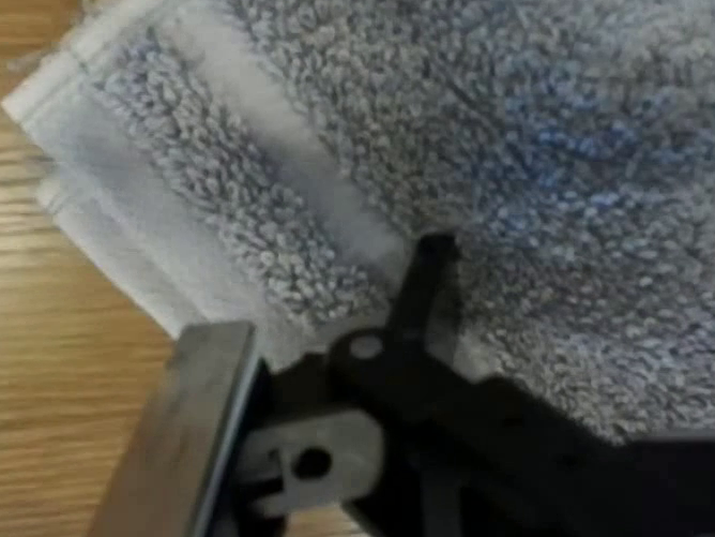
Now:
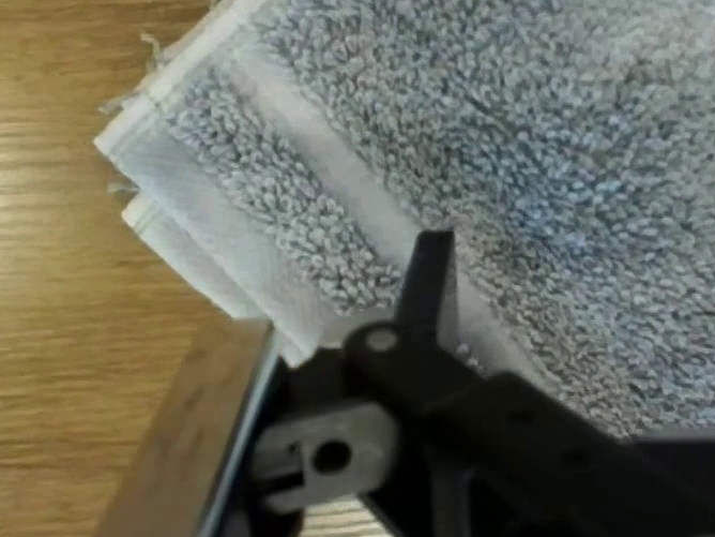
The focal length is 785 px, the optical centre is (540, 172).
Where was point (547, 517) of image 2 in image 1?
on the gripper
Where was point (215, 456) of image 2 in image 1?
on the gripper
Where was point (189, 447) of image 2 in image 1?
on the gripper
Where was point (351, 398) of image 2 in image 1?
on the gripper
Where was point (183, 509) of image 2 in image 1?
on the gripper
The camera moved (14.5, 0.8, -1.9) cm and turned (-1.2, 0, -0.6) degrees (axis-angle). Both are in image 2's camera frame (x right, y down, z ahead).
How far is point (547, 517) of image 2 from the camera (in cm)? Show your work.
Same point in image 1: it moves with the camera, so can't triangulate
Depth by eye ≈ 7.9 cm
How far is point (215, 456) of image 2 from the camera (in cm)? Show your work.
Same point in image 1: it moves with the camera, so can't triangulate
Depth by eye ≈ 8.8 cm
